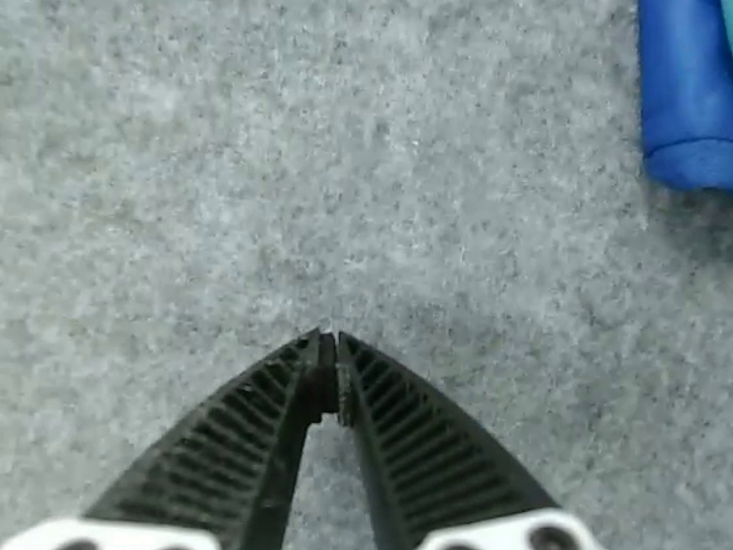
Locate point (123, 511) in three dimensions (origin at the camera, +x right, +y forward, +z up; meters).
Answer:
(-0.034, 0.084, -0.033)

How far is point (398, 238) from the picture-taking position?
0.145 meters

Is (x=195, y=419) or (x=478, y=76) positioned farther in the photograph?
(x=478, y=76)

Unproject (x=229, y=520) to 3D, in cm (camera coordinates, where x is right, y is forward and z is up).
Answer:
(-1.9, 8.3, -3.4)

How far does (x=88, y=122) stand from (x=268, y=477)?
0.320 ft

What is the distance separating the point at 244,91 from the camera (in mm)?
145

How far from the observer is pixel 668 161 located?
132 millimetres

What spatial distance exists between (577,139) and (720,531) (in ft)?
0.337

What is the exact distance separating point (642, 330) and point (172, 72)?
13.1 centimetres

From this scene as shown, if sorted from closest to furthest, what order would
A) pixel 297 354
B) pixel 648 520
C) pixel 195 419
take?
pixel 195 419 < pixel 297 354 < pixel 648 520

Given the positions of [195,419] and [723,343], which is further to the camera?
[723,343]

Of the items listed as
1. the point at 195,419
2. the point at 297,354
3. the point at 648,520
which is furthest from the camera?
the point at 648,520

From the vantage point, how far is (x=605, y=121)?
5.91 inches

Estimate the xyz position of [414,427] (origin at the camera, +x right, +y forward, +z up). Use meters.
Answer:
(0.008, 0.102, -0.026)

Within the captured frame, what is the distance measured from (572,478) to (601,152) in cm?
8.1

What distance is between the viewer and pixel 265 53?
0.146 m

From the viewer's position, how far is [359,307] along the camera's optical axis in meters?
0.143

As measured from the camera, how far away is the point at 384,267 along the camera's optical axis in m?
0.144

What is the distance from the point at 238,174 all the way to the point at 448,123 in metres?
0.053

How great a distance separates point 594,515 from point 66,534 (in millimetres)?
118

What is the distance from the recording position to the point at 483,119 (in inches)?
5.82

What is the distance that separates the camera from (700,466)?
5.75 inches

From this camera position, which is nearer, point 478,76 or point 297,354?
point 297,354
